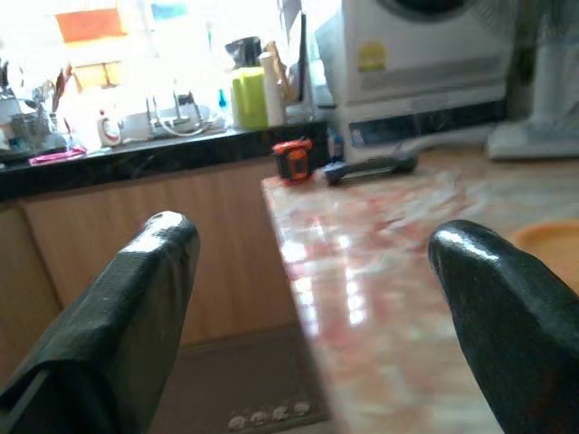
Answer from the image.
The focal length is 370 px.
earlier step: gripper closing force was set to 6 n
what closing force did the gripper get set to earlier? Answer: 6 n
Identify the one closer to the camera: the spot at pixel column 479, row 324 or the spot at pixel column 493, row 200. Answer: spot at pixel column 479, row 324
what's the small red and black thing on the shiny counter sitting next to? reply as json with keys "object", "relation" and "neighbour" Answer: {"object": "small red and black thing", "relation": "next to", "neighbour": "black handheld tool"}
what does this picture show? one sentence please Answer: a robot gripper's two dark fingers in front of a slightly blurry kitchen with a glossy mottled counter, wooden cupboards and a bright window.
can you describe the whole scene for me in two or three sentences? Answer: it's a kitchen-like room with a shiny, reddish mottled counter on the right and a dark worktop over wooden cupboards on the left. a few tools lie on the shiny counter, and a white appliance stands behind it. two dark gripper fingers reach in from the bottom, and bright light comes through the window at the back.
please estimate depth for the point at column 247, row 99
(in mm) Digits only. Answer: 1265
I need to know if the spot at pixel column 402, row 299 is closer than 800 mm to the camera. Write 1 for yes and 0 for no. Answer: 1
